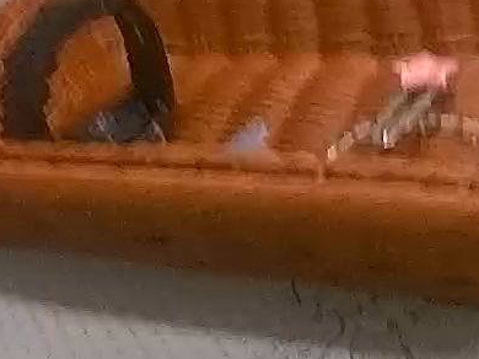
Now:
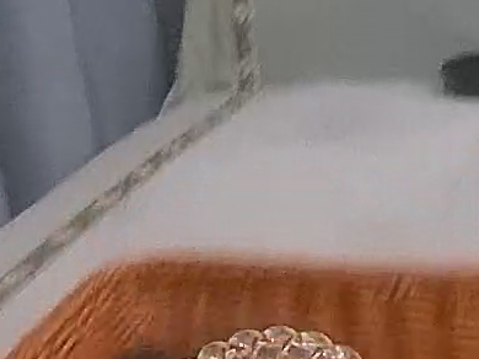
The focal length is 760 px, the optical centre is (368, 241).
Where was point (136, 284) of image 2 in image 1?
out of view
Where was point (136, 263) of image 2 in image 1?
out of view
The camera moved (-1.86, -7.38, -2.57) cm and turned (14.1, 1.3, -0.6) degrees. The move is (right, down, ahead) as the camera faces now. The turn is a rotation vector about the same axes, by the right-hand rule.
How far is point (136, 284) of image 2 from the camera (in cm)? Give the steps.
In image 1: out of view, so can't triangulate
Depth ~ 39.2 cm
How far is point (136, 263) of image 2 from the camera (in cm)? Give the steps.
In image 1: out of view, so can't triangulate
Depth ~ 39.2 cm
